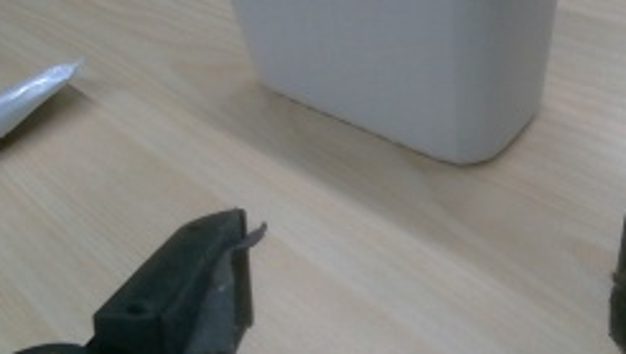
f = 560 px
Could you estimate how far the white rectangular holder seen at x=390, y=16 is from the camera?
20.3 centimetres

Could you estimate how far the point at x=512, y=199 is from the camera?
21.8 centimetres

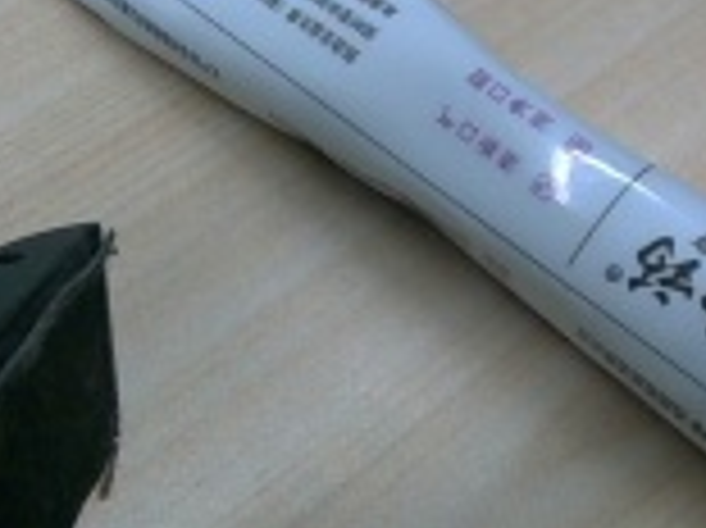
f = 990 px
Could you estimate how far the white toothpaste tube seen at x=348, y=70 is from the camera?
14.3 centimetres

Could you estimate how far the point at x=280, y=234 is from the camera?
15.6 centimetres

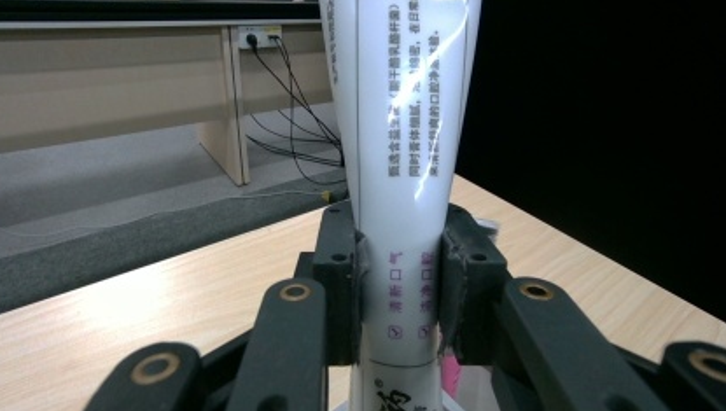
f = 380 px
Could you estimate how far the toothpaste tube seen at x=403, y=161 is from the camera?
7.8 centimetres

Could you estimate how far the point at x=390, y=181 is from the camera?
7.9 centimetres

